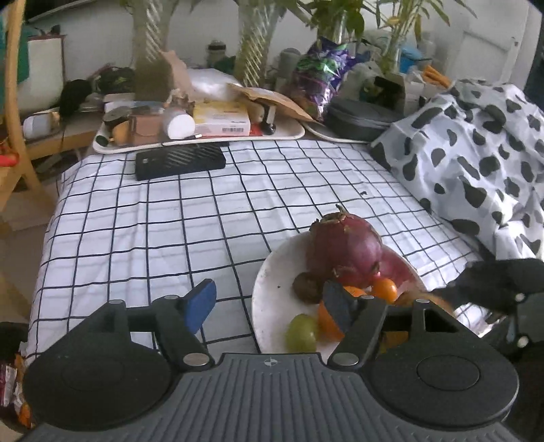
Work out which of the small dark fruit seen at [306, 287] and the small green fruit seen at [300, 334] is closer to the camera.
Closer: the small green fruit
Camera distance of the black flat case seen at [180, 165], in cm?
Estimated at 36.7 cm.
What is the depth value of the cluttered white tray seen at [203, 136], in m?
It's roughly 0.438 m from the lens.
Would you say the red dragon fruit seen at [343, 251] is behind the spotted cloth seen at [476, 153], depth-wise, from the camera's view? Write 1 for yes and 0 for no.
0
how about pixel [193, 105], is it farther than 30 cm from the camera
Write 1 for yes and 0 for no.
1
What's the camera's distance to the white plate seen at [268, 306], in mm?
About 227 mm from the camera.
